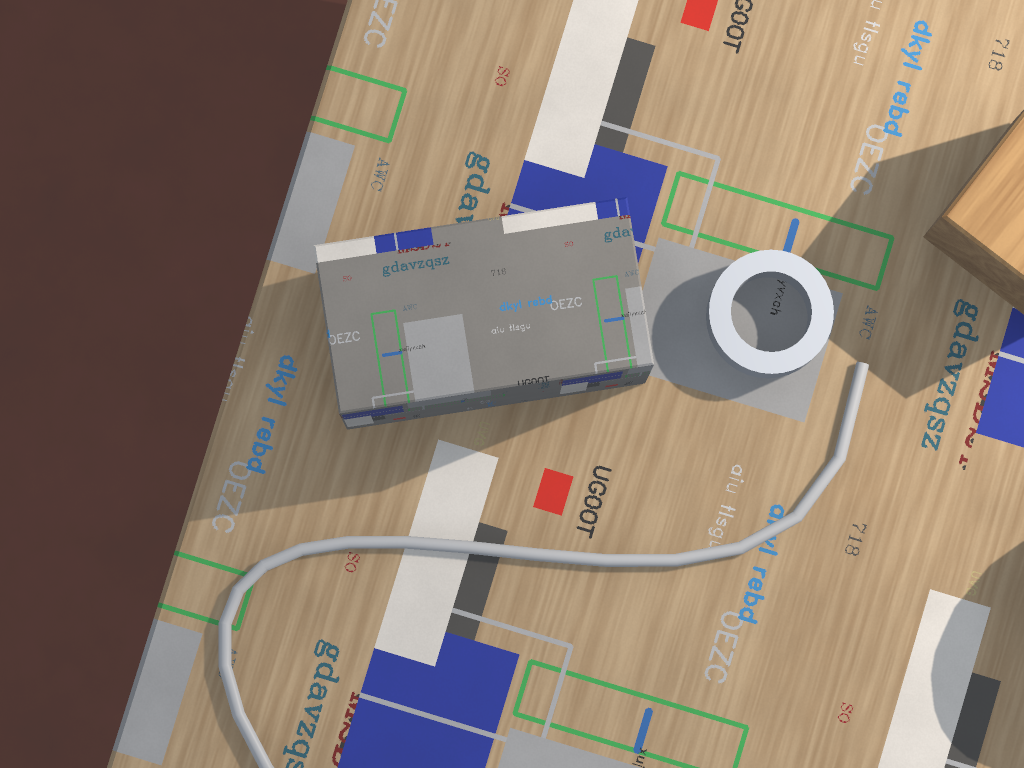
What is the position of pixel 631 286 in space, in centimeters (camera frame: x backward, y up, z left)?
(-130.5, 3.7, -4.5)

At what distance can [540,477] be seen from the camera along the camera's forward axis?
1.376 m

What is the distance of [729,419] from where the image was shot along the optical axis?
4.524 feet

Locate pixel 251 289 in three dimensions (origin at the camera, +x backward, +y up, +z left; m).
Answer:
(-2.315, 0.063, 0.174)

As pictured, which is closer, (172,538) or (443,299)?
(443,299)

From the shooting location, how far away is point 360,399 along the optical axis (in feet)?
4.267

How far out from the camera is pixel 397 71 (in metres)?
1.391

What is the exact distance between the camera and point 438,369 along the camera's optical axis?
1302 millimetres

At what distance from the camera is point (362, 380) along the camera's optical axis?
4.269ft

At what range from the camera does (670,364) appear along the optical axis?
1381 mm

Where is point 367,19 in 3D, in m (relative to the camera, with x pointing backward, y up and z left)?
(-1.393, 0.147, 0.058)

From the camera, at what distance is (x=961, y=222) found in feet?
4.353

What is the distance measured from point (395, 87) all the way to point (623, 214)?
133mm

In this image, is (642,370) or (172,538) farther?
(172,538)

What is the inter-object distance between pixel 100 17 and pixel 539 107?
994 millimetres

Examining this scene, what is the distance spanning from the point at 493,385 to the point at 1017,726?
0.840 feet

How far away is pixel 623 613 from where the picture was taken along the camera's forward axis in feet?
4.499

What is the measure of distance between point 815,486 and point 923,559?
0.171ft

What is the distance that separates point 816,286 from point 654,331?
6.8 centimetres

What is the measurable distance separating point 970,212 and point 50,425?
3.593 ft
